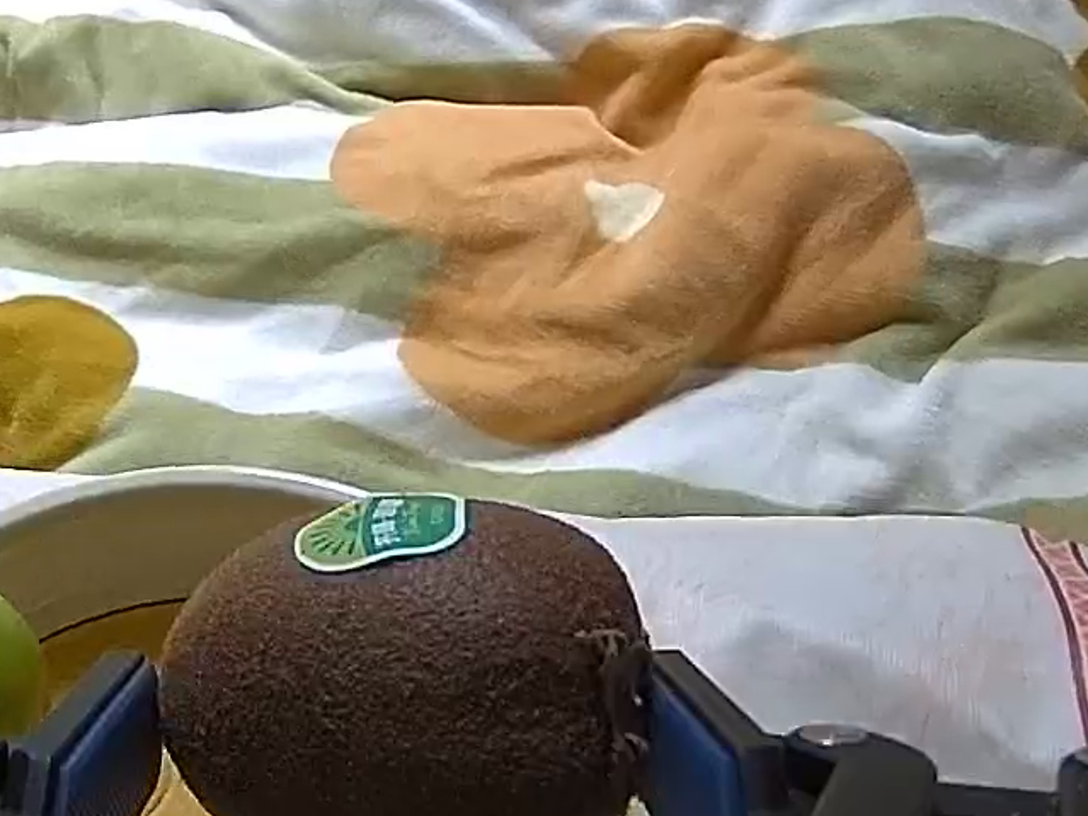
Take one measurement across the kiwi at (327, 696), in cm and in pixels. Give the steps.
True span ≈ 4.9 cm
Edge pixels: (161, 688), (635, 711)
Span in pixels = √((635 - 161)² + (711 - 688)²) = 475 px
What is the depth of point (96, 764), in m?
0.11
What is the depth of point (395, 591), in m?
0.13
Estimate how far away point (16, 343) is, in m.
0.61
